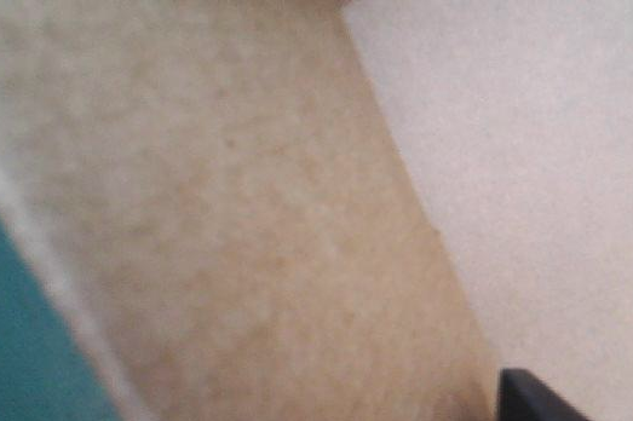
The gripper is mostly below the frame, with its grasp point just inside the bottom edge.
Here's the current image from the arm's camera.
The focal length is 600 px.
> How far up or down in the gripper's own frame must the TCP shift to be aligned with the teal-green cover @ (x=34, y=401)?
2.5 centimeters down
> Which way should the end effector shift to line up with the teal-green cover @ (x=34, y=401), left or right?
left
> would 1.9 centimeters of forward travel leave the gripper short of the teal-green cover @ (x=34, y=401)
yes
